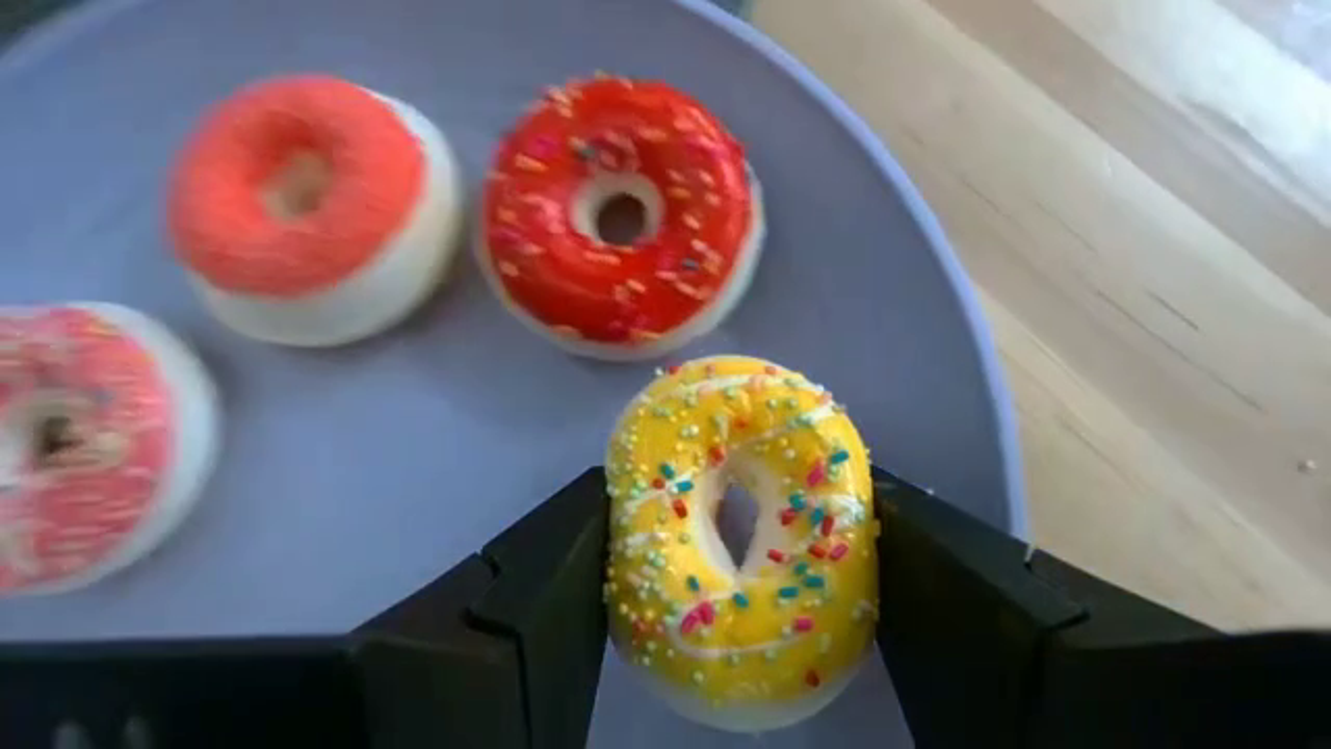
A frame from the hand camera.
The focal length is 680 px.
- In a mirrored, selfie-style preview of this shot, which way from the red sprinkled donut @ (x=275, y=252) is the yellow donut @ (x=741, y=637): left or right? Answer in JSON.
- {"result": "left"}
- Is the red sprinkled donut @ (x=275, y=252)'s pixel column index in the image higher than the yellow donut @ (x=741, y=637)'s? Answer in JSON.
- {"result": "no"}
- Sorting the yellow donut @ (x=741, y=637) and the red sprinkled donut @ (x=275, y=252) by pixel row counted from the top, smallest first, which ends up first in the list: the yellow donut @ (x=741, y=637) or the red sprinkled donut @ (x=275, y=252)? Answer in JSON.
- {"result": "the red sprinkled donut"}
